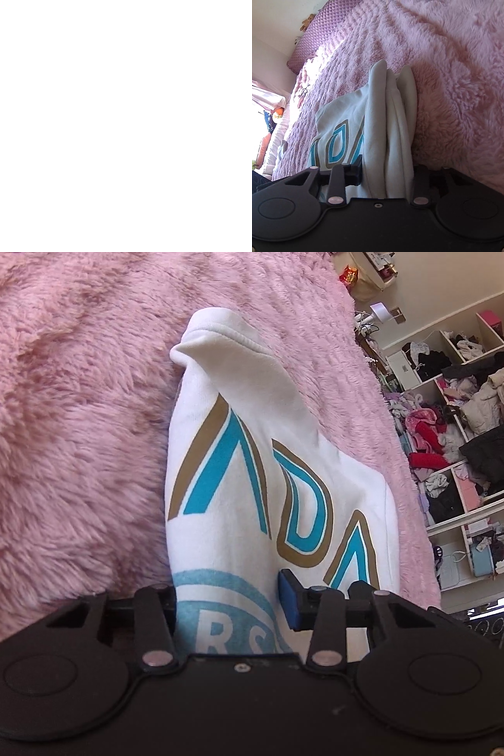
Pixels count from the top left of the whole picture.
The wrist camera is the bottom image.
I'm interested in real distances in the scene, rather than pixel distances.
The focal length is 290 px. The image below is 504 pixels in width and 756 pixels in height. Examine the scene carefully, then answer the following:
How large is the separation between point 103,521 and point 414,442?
2.193 meters

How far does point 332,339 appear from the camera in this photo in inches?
21.69

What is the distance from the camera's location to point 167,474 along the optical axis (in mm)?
123

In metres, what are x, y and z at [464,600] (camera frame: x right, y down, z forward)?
(2.020, 0.905, 2.087)

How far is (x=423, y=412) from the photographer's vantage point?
6.149 ft

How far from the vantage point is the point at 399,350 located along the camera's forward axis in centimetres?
211.7

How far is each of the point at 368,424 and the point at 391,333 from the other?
7.562 ft

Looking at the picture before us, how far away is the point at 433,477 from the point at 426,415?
51.8 centimetres

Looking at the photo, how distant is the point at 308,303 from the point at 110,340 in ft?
2.155

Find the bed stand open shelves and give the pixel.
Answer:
(468,407)

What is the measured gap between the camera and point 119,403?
0.406 feet

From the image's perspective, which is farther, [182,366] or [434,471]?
[434,471]

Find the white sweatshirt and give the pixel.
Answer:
(236, 469)

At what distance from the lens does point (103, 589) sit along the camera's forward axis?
97mm

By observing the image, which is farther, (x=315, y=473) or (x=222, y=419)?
(x=315, y=473)

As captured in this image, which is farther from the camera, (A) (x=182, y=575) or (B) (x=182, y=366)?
(B) (x=182, y=366)

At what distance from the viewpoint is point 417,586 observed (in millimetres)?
338

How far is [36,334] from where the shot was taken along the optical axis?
9.3cm

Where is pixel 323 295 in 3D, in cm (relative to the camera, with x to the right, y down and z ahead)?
(29.2, -83.4, 91.5)
